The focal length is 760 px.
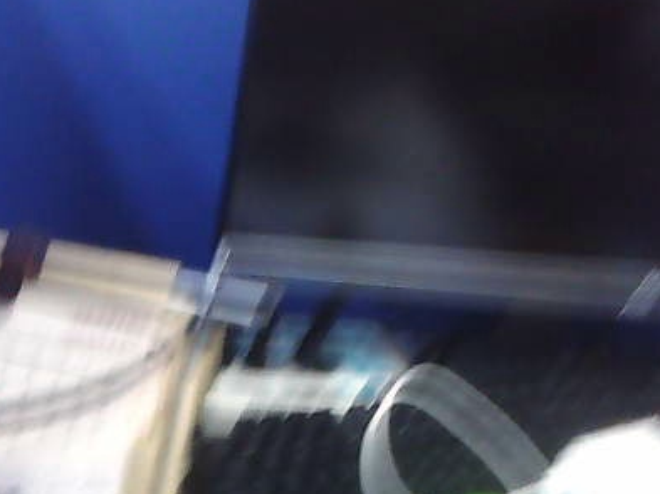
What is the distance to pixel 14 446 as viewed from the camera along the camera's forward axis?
38.8 centimetres

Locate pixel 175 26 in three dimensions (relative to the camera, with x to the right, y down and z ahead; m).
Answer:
(-0.109, -0.156, 0.538)

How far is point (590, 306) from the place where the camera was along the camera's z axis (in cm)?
53.7

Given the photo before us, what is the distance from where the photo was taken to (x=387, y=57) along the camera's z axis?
43.5 cm

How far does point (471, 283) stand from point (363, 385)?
118 mm

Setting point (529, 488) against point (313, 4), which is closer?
point (313, 4)

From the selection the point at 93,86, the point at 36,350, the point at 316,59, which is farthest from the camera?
the point at 93,86

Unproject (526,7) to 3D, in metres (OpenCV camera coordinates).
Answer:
(0.110, -0.135, 0.441)

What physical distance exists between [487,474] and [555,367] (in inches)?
6.07

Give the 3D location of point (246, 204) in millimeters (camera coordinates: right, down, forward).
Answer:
(-50, -26, 453)

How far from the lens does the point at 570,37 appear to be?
0.457 metres

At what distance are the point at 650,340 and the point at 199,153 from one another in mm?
502

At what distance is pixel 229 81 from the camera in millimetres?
564

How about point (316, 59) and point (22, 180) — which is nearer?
point (316, 59)

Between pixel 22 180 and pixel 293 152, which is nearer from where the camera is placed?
pixel 293 152

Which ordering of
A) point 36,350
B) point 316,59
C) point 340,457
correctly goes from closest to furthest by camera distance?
point 36,350 < point 316,59 < point 340,457

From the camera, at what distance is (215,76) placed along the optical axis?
560 mm

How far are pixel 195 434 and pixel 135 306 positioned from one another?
0.110 m

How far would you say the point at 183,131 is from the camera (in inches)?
22.47

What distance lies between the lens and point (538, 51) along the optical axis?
456 millimetres

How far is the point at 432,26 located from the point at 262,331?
0.240 metres

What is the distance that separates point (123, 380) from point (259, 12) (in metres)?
0.208

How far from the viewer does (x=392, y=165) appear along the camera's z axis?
1.528ft
